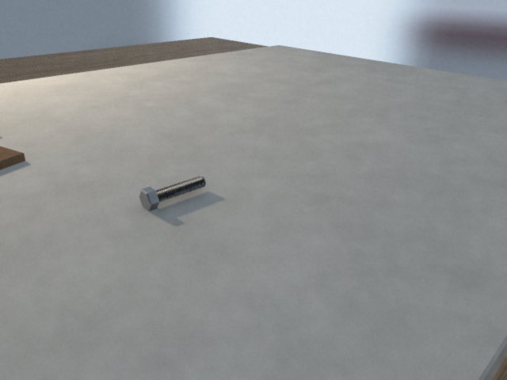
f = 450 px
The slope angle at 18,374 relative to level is 0 degrees.
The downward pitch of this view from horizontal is 26 degrees.
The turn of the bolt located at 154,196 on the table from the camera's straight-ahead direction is 47 degrees.
